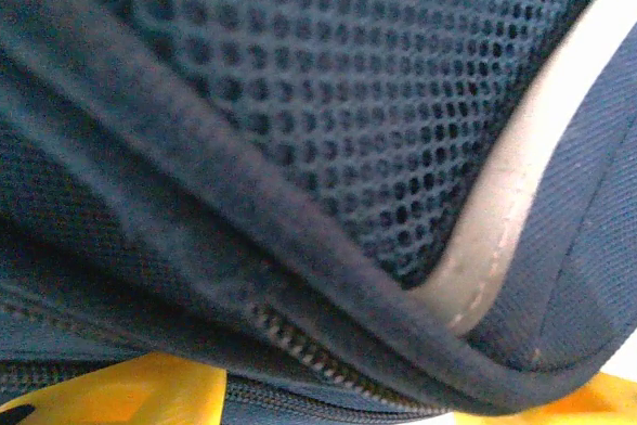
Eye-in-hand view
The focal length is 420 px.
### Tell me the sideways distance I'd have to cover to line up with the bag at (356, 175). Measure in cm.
Something like 0.2 cm to the right.

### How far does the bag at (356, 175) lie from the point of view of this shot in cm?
Somewhere near 5.5 cm.

